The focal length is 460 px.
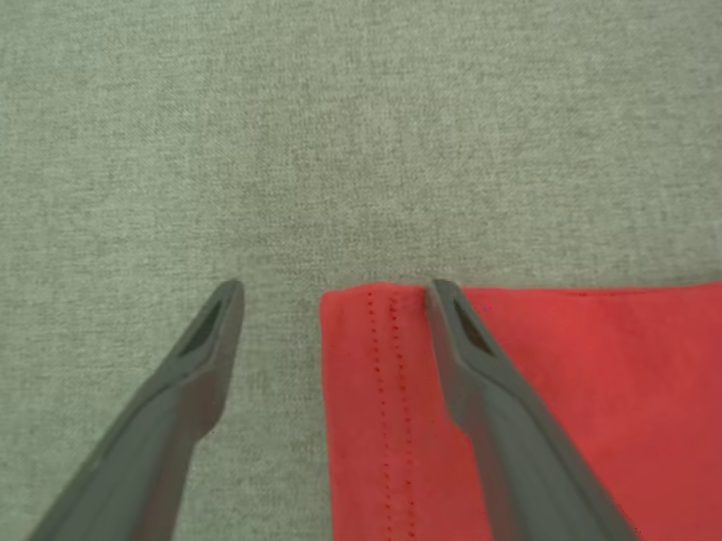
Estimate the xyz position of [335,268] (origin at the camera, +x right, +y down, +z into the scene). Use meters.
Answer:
(-0.006, -0.001, 0.110)

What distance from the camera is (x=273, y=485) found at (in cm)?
10.4

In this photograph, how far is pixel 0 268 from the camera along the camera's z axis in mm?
115

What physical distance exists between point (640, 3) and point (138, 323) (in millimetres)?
153

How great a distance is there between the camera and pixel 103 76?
4.81 inches

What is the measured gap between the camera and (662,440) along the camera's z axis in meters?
0.099

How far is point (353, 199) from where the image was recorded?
11.2 centimetres

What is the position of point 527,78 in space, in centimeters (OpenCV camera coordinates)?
(4.2, -4.9, 11.6)

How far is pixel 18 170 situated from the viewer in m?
0.119

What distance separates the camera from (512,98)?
115mm

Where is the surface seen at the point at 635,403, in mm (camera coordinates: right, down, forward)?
(57, 28, 100)

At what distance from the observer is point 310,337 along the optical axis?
0.108 metres

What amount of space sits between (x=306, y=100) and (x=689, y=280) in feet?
0.328

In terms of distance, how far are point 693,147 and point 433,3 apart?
2.92 inches

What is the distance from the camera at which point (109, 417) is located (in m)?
0.108

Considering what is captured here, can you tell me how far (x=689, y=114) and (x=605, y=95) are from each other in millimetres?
20

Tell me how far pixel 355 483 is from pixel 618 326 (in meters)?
0.065
